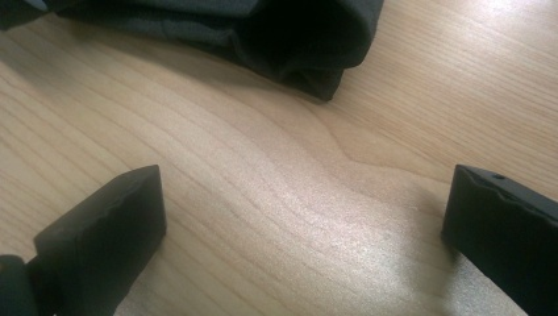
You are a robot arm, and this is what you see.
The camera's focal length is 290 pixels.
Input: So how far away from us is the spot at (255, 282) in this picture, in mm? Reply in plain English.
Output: Measured from the camera, the spot at (255, 282) is 96 mm away.
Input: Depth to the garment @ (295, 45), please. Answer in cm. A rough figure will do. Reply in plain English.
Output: The range from the camera to the garment @ (295, 45) is 12 cm.
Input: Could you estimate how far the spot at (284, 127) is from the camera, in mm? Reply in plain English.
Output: Relative to the camera, the spot at (284, 127) sits at a depth of 119 mm.
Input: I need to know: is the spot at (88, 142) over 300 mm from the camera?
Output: No
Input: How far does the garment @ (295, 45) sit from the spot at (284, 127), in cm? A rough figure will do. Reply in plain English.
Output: The direct distance between the spot at (284, 127) and the garment @ (295, 45) works out to 4 cm.
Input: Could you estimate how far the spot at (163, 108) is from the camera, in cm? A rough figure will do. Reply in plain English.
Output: The z-distance from the camera to the spot at (163, 108) is 13 cm.
